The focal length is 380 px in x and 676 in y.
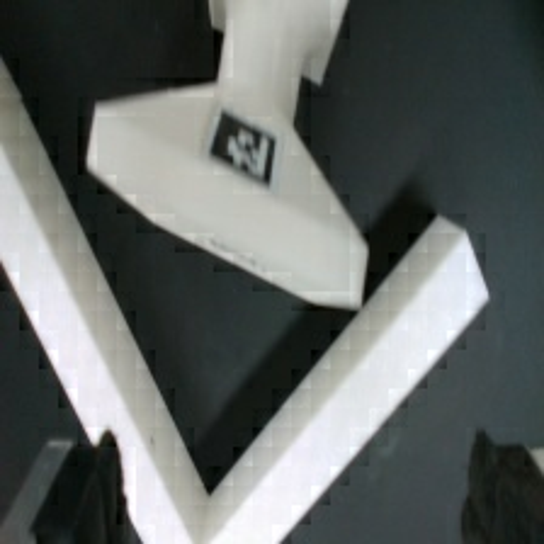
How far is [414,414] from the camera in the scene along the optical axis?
217mm

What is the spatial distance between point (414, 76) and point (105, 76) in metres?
0.157

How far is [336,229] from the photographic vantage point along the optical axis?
0.120m

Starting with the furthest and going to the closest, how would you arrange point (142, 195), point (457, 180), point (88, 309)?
point (457, 180) > point (88, 309) > point (142, 195)

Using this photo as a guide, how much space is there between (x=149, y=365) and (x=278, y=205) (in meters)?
0.123

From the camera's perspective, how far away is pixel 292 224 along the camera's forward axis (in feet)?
0.391

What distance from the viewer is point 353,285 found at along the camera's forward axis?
120 millimetres

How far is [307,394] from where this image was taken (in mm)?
200

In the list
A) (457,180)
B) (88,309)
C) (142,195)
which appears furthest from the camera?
(457,180)

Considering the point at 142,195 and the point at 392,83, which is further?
the point at 392,83

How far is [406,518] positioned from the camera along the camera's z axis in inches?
8.85

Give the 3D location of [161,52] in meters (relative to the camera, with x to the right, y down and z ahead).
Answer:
(-0.058, -0.061, 0.194)

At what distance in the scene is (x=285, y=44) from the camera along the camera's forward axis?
15.2 cm

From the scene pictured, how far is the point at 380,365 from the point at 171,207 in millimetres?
109

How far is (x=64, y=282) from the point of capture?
17.5cm

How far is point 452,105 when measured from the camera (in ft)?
0.652

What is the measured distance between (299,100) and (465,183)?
9.1 cm

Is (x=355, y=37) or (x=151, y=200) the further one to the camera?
(x=355, y=37)

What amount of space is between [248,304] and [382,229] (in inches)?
2.97

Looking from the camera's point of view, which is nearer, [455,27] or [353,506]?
[455,27]

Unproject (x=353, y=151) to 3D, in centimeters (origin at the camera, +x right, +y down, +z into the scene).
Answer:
(4.1, -3.4, 20.1)

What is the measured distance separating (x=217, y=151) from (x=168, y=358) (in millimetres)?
108

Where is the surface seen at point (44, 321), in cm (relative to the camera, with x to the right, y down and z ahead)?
(-10.5, 1.4, 17.6)
